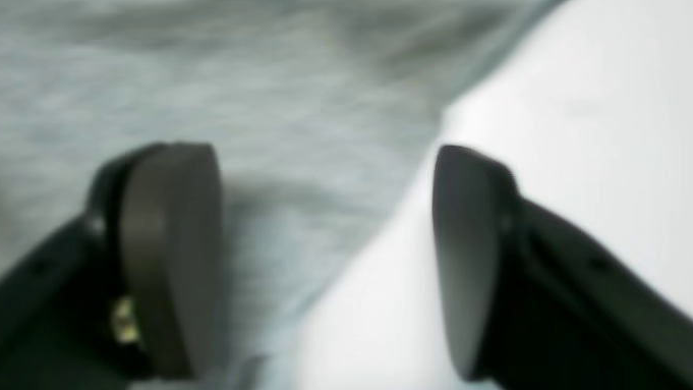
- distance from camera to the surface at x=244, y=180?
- 15.6 cm or so.
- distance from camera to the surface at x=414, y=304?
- 15.7 cm or so.
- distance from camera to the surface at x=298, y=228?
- 15.4 cm or so.
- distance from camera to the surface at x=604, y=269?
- 7.7 cm or so.
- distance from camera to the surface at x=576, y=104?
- 15.2 cm or so.
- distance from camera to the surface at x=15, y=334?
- 6.4 cm or so.
